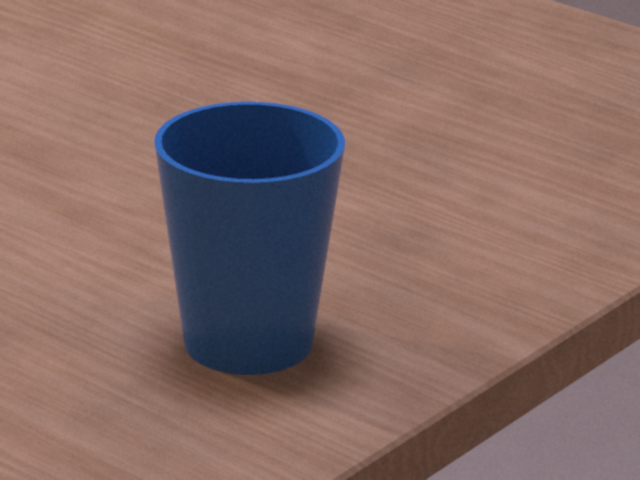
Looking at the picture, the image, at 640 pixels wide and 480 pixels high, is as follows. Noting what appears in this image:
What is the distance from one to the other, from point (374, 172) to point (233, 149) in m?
0.174

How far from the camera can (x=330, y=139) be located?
1103 mm

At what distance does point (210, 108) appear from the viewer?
1118 millimetres

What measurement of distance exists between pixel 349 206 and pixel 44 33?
0.883 feet

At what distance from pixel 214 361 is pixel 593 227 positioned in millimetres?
228

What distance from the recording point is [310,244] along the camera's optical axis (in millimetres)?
1084

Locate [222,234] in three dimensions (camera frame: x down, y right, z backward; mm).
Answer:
(-2, -40, -1069)

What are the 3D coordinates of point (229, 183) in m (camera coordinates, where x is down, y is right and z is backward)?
(-0.023, -0.037, -1.054)

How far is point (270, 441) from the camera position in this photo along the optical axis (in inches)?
41.77

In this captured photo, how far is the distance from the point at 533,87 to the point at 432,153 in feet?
0.338

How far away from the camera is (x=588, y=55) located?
56.21 inches

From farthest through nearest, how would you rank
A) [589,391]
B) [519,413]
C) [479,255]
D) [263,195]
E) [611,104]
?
[589,391] > [611,104] > [479,255] > [519,413] > [263,195]

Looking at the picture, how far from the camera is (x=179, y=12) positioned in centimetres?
147.2

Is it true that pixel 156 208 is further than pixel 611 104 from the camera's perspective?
No

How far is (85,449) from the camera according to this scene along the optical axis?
1053 millimetres

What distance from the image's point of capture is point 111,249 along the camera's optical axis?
3.971 feet

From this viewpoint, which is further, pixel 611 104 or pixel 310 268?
pixel 611 104
